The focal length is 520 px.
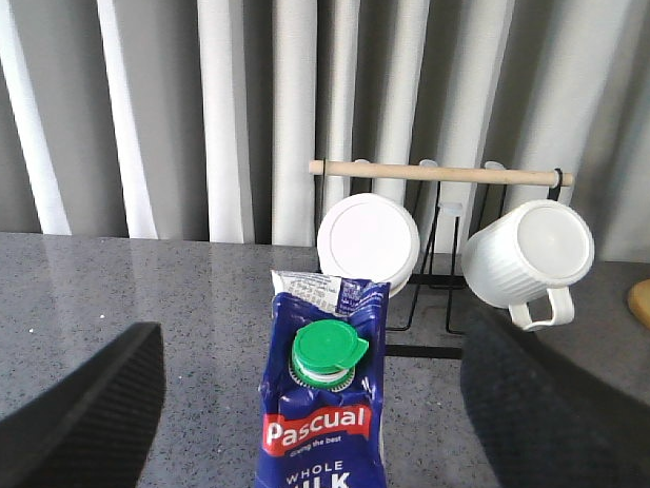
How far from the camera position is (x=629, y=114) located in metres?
0.627

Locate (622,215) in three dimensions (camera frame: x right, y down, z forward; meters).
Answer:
(0.380, -0.037, 0.663)

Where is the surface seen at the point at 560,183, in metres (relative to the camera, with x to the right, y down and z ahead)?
(0.219, -0.056, 0.479)

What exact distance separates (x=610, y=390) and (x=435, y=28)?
55.8 cm

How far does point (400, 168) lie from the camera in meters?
0.483

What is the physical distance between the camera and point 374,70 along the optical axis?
23.03 inches

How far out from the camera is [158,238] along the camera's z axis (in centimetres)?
68.8

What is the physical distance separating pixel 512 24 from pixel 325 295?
443 mm

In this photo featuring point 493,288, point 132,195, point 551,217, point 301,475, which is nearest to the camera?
point 301,475

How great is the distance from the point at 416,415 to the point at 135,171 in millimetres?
430

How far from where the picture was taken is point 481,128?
595 mm

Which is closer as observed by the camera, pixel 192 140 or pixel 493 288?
pixel 493 288

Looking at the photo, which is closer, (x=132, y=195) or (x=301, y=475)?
(x=301, y=475)

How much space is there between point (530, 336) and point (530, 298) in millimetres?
399

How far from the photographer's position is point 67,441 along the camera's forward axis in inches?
2.79

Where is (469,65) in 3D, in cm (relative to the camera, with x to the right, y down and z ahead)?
(15.9, -19.7, 56.3)

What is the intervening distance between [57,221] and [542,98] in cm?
62.1

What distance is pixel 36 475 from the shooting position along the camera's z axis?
0.064m

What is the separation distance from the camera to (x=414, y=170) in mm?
483

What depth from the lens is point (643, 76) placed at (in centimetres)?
60.2

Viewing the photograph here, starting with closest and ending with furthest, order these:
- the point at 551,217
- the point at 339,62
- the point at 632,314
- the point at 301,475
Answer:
the point at 301,475, the point at 551,217, the point at 339,62, the point at 632,314

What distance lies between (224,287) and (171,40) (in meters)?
0.287

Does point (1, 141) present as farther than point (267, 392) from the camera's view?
Yes
